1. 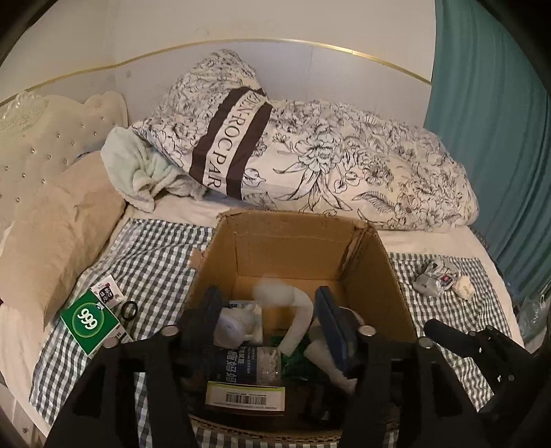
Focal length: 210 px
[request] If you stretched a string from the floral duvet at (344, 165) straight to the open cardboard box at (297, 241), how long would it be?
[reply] They're about 28.0 centimeters apart.
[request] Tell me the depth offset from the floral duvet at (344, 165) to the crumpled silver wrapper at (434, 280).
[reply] -14.3 centimeters.
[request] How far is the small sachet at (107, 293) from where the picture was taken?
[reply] Roughly 31.4 centimeters.
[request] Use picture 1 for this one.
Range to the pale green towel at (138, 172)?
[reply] 49.2 centimeters from the camera.
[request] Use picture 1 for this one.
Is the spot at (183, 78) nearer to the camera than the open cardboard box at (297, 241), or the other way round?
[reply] The open cardboard box at (297, 241) sits closer.
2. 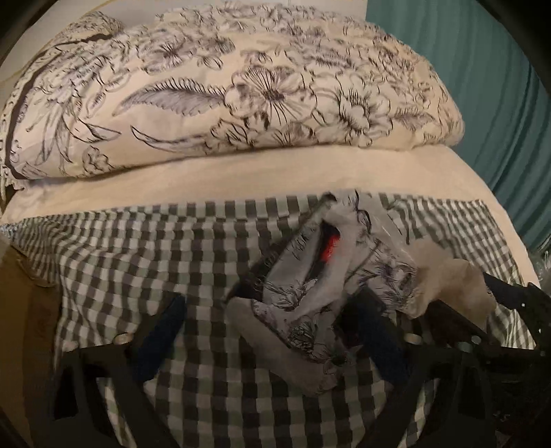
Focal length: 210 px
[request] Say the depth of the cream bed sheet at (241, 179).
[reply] It's roughly 22.0 centimeters from the lens.
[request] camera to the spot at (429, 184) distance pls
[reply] I'd estimate 22.7 centimeters.
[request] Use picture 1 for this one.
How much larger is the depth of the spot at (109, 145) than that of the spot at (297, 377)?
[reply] Something like 24.3 centimeters.
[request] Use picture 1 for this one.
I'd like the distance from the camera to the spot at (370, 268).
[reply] The depth is 28.3 centimeters.
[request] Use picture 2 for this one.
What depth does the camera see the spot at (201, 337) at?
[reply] Roughly 12.3 centimeters.
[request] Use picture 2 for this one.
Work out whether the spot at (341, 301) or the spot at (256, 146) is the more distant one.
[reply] The spot at (256, 146) is more distant.
